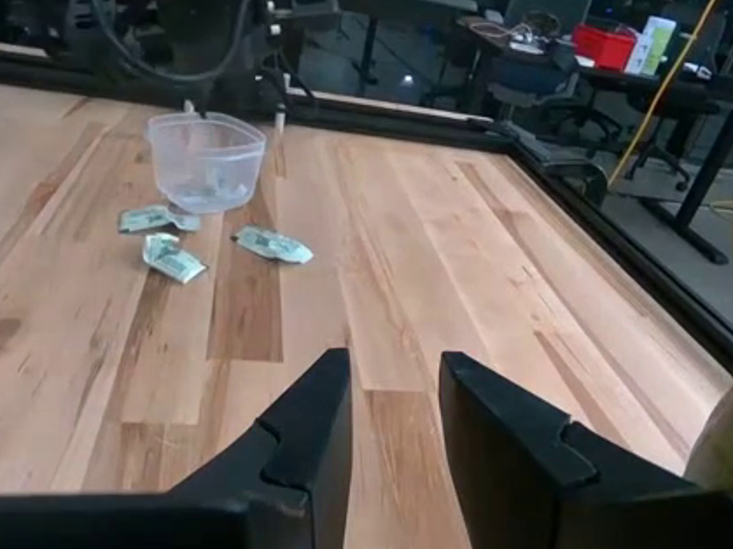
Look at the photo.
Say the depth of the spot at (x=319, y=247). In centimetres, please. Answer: 45.1
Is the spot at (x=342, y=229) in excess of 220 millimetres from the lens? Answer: Yep
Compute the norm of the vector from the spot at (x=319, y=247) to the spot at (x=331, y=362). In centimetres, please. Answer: 35.4
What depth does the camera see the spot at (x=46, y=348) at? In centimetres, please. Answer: 29.4
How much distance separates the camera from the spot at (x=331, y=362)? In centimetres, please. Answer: 10.1
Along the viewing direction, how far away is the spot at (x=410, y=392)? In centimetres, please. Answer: 32.6
